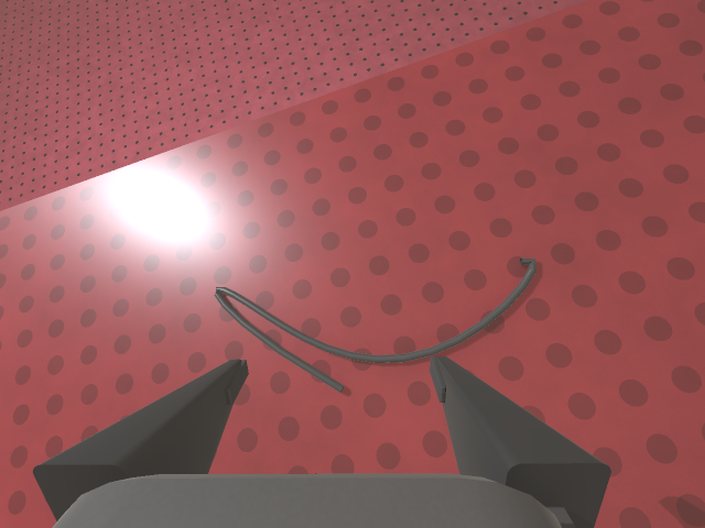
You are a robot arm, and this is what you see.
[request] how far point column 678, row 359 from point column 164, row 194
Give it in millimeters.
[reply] 383 millimeters
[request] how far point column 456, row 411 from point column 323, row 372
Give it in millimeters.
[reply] 140 millimeters
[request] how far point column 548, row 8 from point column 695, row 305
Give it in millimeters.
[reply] 1538 millimeters
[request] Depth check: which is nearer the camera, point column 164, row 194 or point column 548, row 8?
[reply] point column 164, row 194
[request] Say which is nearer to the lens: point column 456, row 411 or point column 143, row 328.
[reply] point column 456, row 411
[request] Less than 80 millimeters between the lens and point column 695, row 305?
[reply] no
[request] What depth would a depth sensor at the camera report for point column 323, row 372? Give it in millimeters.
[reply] 211 millimeters
